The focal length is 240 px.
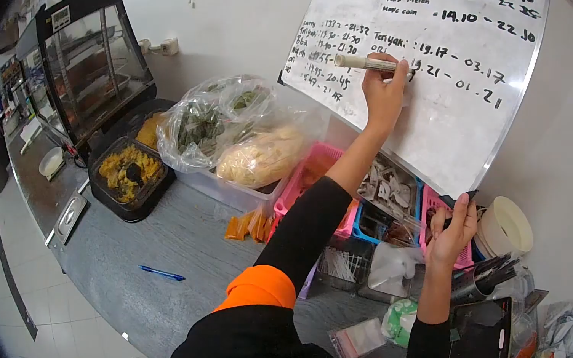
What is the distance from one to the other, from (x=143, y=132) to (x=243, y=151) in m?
0.489

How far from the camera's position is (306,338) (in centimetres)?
42.1

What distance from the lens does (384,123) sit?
27.5cm

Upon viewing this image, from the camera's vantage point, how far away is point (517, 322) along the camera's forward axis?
302 millimetres

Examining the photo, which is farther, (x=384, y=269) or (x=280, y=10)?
(x=280, y=10)

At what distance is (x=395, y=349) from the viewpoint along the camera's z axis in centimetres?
38.9

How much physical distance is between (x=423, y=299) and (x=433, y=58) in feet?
1.153

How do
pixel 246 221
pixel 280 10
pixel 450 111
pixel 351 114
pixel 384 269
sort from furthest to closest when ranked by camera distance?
pixel 280 10, pixel 246 221, pixel 384 269, pixel 351 114, pixel 450 111

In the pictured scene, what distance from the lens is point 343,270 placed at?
0.532 m

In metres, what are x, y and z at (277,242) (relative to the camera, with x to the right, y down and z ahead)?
(-0.013, 0.083, 0.302)

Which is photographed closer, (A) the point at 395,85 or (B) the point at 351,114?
(A) the point at 395,85

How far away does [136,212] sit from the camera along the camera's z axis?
589mm

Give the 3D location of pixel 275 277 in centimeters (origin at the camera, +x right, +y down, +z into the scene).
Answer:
(-1.4, 10.7, 24.1)

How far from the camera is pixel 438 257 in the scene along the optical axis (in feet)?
0.753

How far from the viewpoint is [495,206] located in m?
0.493

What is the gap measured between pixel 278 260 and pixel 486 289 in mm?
534

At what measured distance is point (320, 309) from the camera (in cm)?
47.2

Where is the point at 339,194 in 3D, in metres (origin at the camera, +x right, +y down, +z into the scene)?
(0.072, 0.022, 0.315)

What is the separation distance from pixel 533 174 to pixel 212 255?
3.969 feet

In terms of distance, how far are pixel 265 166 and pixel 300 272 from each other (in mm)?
266

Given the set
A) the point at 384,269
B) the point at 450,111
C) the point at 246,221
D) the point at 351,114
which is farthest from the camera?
the point at 246,221

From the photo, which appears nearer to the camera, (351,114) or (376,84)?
(376,84)

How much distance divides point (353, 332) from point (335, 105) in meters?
0.500
